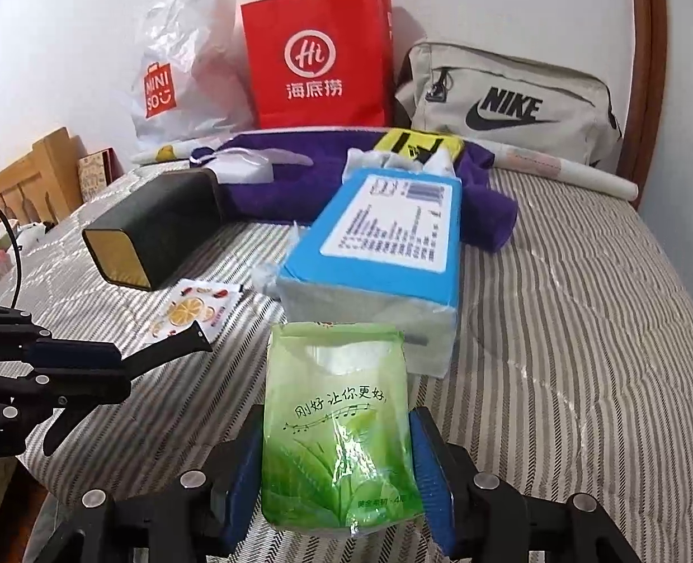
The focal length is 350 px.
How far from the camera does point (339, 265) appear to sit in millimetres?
167

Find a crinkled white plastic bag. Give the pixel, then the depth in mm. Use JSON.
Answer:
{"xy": [182, 69], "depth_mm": 459}

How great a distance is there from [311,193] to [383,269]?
0.165 m

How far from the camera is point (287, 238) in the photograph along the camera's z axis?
1.004ft

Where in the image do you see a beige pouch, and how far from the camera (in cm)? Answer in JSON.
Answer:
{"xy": [507, 97], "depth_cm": 41.3}

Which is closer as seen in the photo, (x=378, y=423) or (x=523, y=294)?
(x=378, y=423)

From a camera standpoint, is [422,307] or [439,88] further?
[439,88]

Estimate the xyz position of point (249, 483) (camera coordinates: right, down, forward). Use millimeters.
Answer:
(-26, 54, 79)

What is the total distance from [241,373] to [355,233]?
0.343 feet

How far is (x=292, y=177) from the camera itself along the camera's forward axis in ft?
1.329

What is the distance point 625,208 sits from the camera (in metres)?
0.377

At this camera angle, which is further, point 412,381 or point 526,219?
point 526,219

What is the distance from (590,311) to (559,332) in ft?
0.159

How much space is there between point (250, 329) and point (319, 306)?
2.94 inches

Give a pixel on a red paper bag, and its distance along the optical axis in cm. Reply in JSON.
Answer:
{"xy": [319, 52], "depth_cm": 46.5}

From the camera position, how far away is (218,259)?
0.289 meters

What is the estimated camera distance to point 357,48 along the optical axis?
17.71 inches

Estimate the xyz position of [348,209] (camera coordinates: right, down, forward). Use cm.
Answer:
(0.1, -4.5, 21.4)

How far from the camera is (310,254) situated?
0.177 m

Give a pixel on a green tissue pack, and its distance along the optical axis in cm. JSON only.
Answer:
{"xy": [336, 421], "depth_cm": 10.1}

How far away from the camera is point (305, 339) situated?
12.2 cm

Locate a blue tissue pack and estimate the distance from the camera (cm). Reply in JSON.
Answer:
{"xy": [378, 248], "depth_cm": 17.7}
